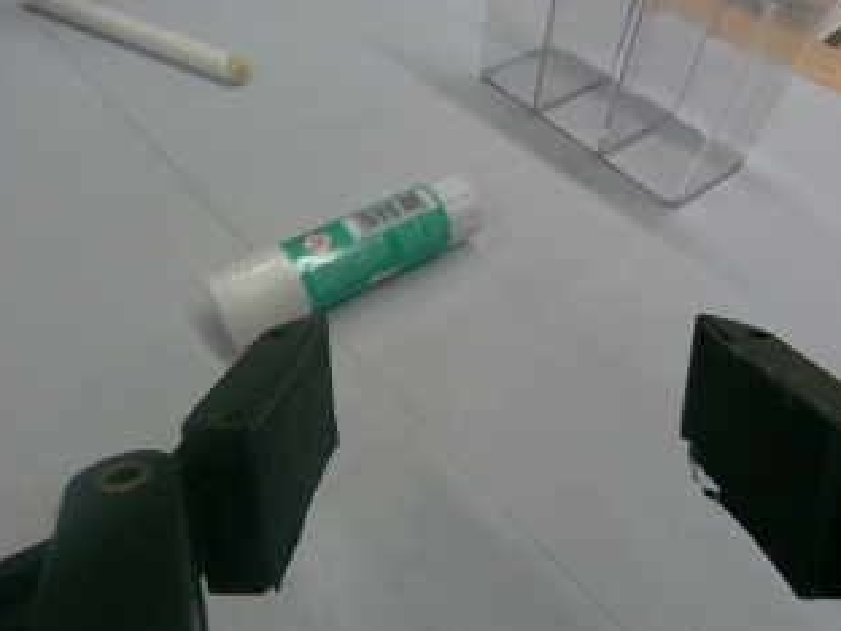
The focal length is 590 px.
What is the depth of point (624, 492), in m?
0.170
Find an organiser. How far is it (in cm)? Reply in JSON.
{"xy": [642, 93], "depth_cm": 23.6}
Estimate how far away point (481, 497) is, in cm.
16.6
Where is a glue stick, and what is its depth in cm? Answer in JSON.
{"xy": [346, 254], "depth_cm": 18.9}
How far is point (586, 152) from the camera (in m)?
0.267
